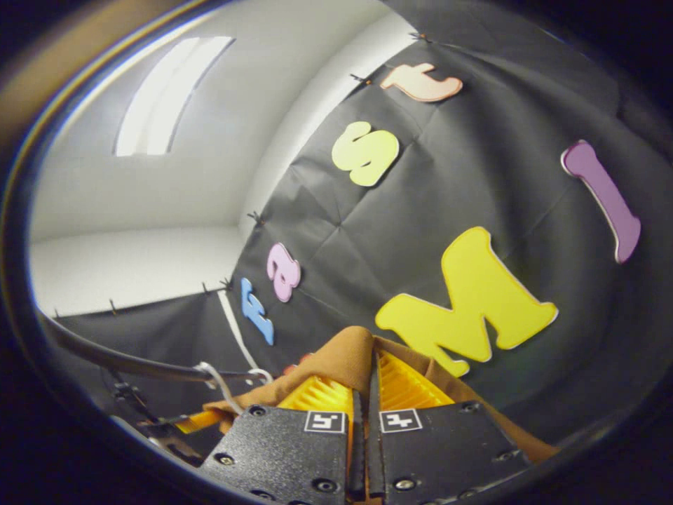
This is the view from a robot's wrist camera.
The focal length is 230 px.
- the surface at column 550, row 301 depth value (cm): 26.3
- farther from lens, the surface at column 216, row 338 or the surface at column 531, row 287: surface at column 216, row 338
- d(the surface at column 204, row 311, the surface at column 306, row 186) (cm): 94.2
